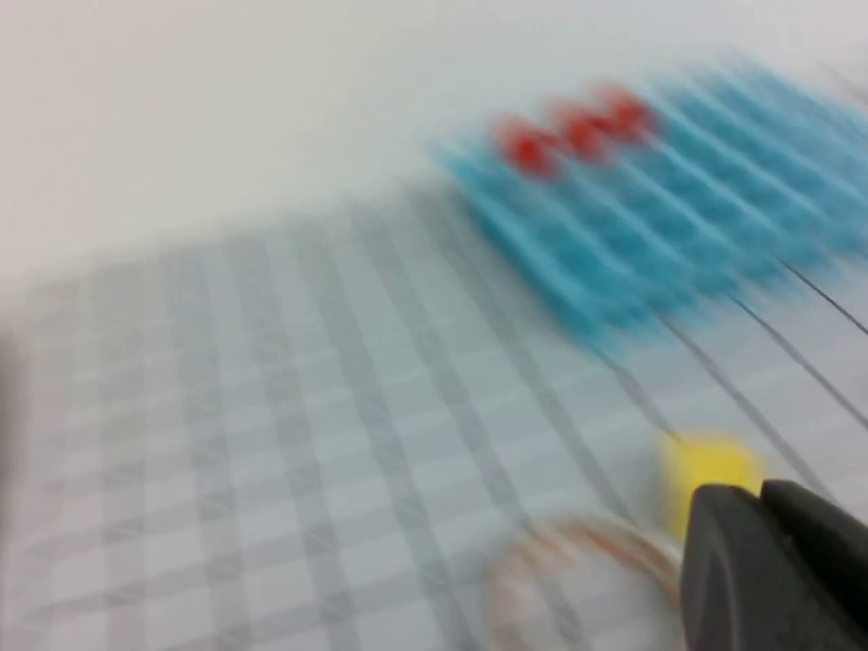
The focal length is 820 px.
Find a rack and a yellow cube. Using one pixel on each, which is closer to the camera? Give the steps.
Rack: at (678, 217), depth ≈ 49.7 cm
Yellow cube: at (705, 464), depth ≈ 36.7 cm
Depths: 36.7 < 49.7
Answer: yellow cube
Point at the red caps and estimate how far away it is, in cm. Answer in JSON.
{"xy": [577, 129], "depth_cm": 52.0}
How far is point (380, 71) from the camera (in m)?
0.617
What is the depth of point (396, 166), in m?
0.662
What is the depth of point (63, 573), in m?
0.401
